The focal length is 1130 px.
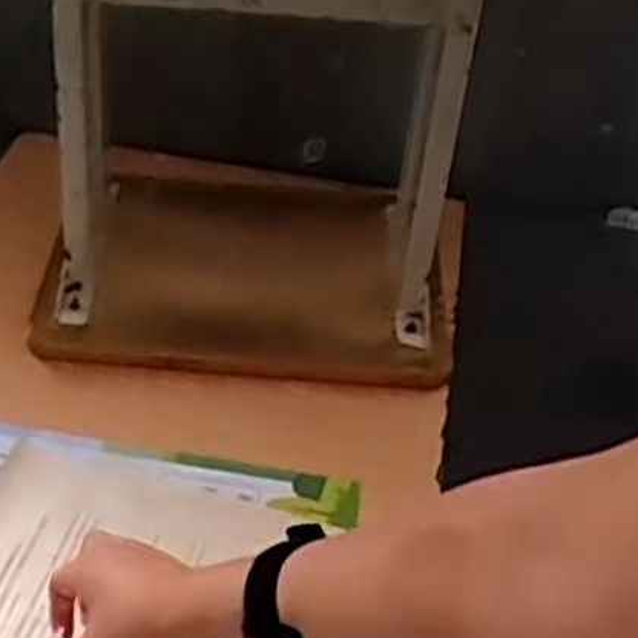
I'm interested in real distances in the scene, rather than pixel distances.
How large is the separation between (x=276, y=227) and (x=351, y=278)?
93 mm

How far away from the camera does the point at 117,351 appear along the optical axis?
34.96 inches

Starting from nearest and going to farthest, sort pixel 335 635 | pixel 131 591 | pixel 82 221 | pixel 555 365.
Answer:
pixel 335 635 → pixel 131 591 → pixel 82 221 → pixel 555 365

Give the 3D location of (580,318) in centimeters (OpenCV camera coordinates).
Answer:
(26.3, -0.2, 116.8)

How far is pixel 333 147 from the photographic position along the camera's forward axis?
1.10 metres

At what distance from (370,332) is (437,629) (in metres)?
0.47

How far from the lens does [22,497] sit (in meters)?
0.79

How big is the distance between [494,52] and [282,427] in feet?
1.26

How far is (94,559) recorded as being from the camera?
64.8 centimetres

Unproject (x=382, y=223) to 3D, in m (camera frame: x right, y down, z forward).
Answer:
(0.057, -0.087, 1.027)

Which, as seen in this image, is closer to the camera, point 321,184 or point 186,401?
point 186,401

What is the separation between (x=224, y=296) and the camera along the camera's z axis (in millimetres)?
912

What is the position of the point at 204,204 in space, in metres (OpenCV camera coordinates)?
(-0.104, -0.104, 1.020)

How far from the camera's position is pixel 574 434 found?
118.0 centimetres

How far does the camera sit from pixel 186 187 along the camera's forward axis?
40.91 inches

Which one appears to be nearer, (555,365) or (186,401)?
(186,401)

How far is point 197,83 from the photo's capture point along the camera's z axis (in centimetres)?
103.7

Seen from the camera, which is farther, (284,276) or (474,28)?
(284,276)

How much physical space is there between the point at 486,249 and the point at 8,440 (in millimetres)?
528

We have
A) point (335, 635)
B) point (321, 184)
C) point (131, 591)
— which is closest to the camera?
point (335, 635)

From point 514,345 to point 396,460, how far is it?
34.9cm

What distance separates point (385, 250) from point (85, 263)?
10.27 inches

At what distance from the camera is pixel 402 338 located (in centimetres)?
90.8
